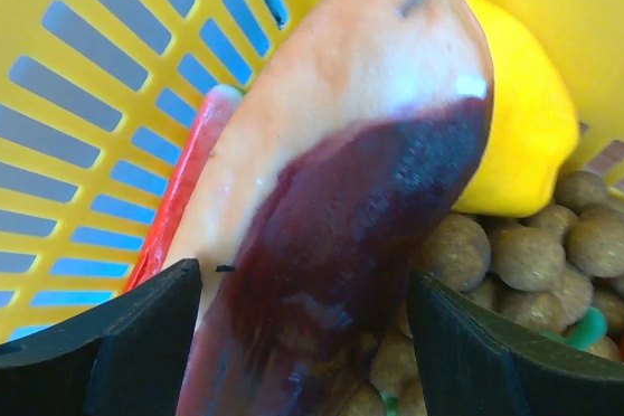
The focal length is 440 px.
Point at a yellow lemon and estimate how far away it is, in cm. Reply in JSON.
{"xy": [522, 116], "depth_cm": 14.6}
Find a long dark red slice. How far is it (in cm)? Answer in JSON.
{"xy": [320, 240], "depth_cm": 12.8}
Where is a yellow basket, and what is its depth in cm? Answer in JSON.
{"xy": [50, 116], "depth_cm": 13.3}
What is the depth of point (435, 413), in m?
0.115
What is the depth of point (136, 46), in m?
0.143
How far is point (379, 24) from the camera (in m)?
0.118
